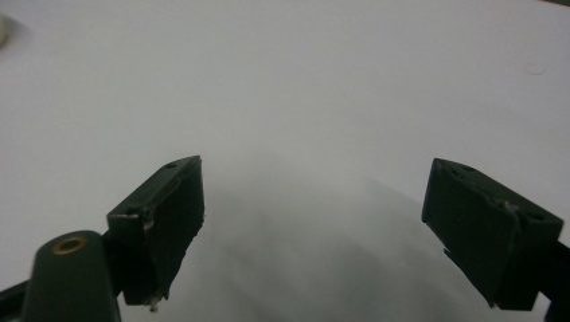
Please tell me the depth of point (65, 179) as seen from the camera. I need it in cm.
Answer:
14.3 cm.
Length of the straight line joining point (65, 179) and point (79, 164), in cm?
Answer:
1.0 cm.
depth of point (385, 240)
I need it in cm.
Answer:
13.4 cm.
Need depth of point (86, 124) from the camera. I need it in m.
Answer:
0.166 m.
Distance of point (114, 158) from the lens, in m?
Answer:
0.152 m.
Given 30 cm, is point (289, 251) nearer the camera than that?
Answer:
Yes.
